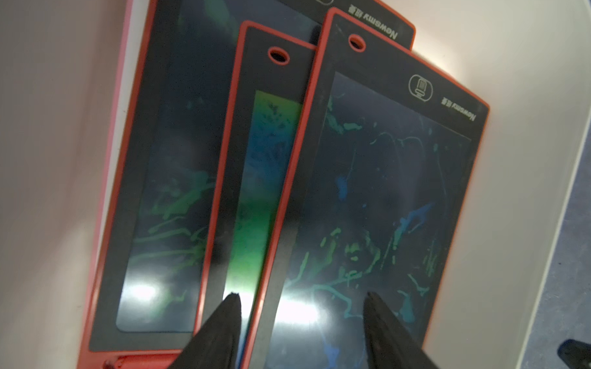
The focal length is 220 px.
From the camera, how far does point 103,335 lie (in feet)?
0.340

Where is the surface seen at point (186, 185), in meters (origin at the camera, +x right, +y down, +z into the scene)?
(-0.054, 0.000, 0.109)

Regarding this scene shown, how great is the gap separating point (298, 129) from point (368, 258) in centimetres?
8.9

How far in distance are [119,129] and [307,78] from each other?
10.0cm

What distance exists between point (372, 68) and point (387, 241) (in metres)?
0.101

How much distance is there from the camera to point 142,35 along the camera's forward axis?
106 mm

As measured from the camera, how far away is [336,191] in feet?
0.421

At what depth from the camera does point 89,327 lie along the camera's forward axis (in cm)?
10.2

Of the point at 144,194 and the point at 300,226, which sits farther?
the point at 300,226

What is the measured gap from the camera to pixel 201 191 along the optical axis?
0.111 meters

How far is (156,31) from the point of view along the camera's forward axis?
0.096m

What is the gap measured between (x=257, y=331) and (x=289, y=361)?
0.029 metres

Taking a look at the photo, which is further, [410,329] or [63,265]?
[410,329]

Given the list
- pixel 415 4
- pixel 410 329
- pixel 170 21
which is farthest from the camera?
pixel 410 329

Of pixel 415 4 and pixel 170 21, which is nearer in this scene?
pixel 170 21

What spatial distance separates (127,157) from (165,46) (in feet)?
0.163

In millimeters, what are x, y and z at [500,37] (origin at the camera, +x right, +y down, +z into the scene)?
(131, -88, 139)

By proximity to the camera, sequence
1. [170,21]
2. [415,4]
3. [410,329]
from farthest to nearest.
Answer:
[410,329] > [415,4] > [170,21]

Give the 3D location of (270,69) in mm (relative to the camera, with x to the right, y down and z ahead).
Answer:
(-13, -56, 112)

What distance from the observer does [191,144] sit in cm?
10.8

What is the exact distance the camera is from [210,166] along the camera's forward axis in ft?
0.366

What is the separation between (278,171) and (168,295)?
0.081 m

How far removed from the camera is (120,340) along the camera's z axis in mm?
106
